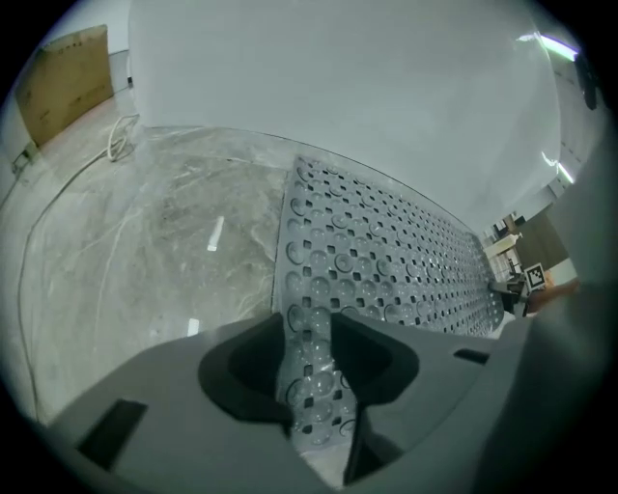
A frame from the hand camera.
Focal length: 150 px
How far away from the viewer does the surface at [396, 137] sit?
10.7 inches
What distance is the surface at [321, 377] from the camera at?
4.6 inches
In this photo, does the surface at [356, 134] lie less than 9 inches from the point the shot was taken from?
no
